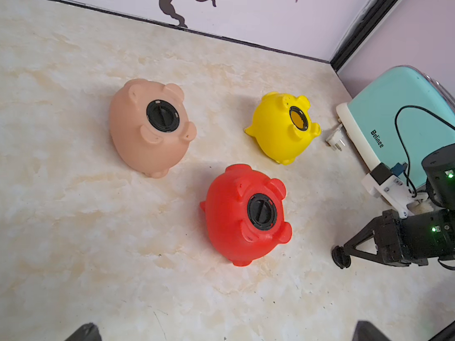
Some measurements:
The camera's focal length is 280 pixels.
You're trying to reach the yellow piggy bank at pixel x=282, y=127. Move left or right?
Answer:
Easy: right.
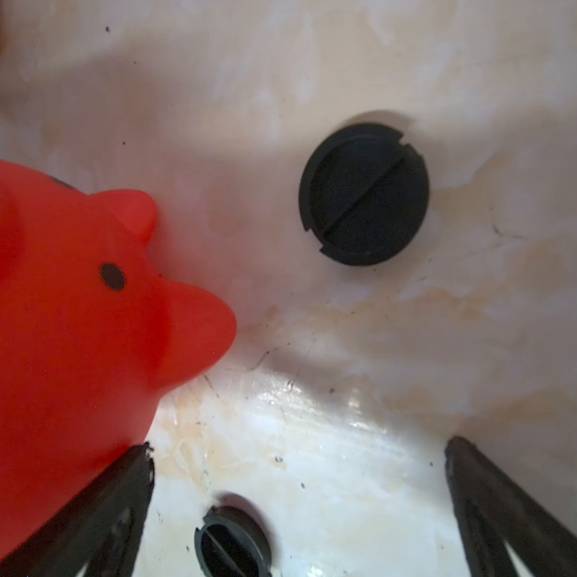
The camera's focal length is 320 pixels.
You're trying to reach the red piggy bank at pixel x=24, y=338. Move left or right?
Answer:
Easy: left.
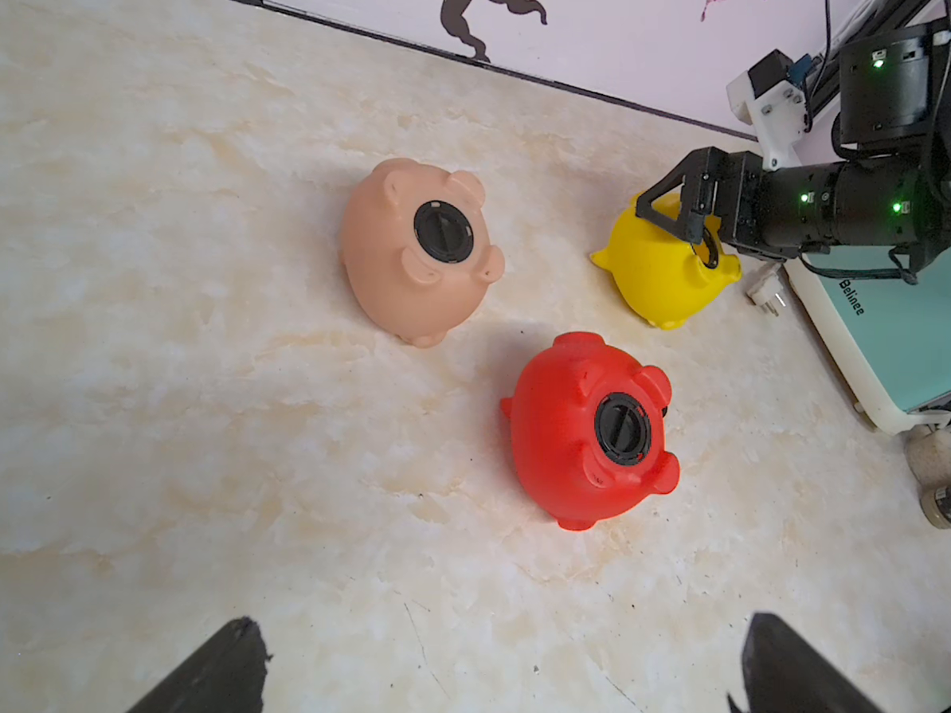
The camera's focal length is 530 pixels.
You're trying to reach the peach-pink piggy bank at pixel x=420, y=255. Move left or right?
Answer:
Easy: left.
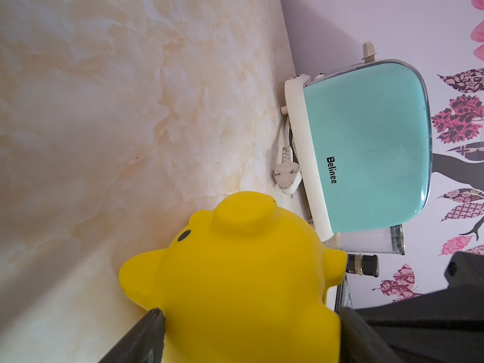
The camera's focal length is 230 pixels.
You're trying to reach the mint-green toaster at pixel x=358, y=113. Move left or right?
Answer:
Easy: right.
